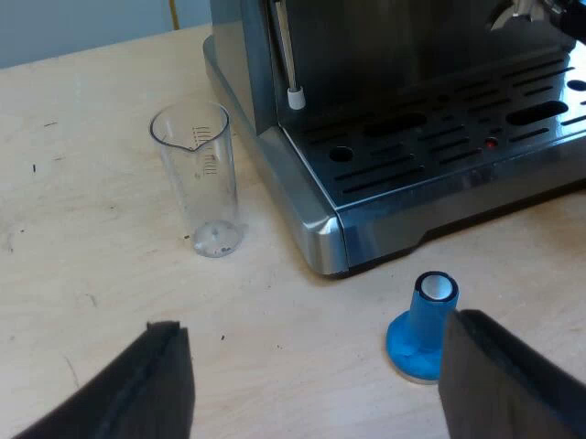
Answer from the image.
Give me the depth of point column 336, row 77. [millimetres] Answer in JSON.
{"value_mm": 451}
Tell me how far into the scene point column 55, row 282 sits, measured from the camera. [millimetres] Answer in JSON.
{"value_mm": 431}
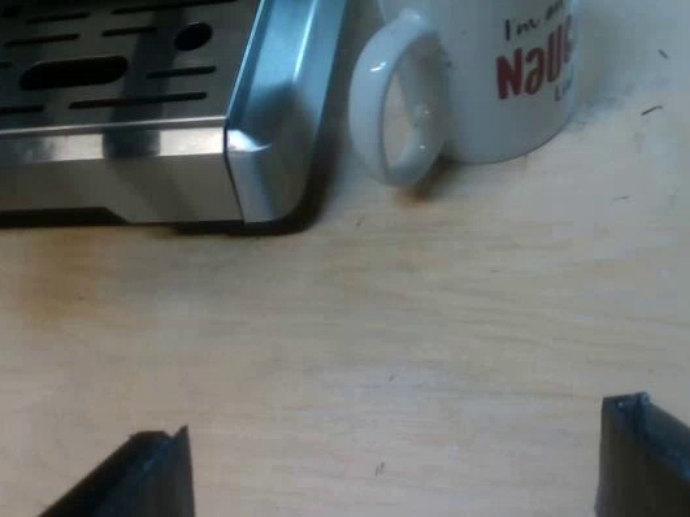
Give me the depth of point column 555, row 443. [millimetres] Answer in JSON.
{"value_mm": 283}
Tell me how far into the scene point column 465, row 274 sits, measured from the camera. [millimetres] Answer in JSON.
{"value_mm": 335}
